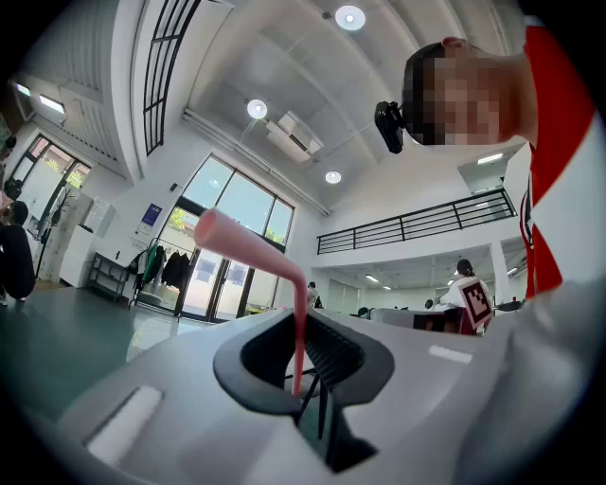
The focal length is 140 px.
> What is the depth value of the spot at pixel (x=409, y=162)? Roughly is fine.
It's roughly 3.9 meters from the lens.
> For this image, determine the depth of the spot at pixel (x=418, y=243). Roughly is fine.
Somewhere near 3.0 meters.
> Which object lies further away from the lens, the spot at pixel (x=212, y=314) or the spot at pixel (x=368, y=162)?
That would be the spot at pixel (x=368, y=162).
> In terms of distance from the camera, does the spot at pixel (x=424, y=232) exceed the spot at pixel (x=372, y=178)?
nope
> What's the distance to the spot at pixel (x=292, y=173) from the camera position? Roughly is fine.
Close to 5.1 meters.
